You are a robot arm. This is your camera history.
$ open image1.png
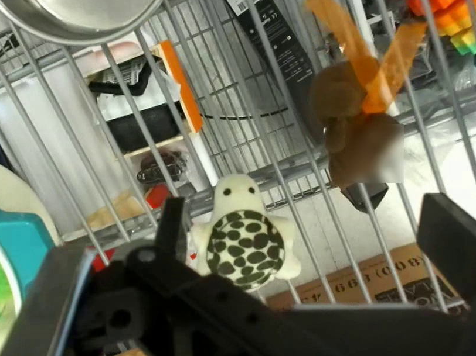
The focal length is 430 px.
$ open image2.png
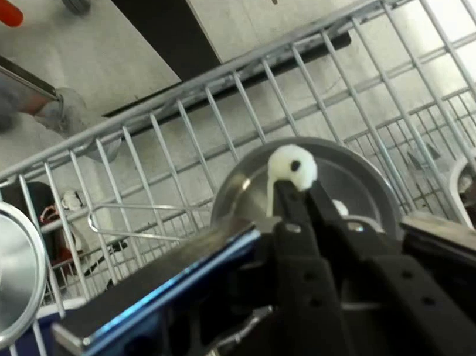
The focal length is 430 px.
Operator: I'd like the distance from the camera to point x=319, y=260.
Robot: 10.3 cm
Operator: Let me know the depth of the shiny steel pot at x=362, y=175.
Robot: 22.6 cm
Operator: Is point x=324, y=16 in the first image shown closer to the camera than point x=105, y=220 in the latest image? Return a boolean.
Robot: true
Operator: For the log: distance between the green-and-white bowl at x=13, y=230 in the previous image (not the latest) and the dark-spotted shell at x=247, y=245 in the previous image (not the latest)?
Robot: 12.2 cm
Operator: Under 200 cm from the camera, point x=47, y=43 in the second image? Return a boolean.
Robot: true
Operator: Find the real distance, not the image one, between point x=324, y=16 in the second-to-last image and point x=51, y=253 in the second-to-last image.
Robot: 16.7 cm
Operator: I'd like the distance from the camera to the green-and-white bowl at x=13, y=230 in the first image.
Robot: 20.5 cm
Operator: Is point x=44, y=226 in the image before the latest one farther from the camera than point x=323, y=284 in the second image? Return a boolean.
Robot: true
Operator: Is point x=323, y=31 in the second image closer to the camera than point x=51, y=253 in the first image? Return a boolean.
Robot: false
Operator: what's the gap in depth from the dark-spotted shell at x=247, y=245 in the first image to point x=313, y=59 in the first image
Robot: 55.2 cm
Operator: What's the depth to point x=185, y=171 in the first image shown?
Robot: 69.5 cm
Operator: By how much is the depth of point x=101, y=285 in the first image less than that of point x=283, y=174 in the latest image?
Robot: 7.0 cm
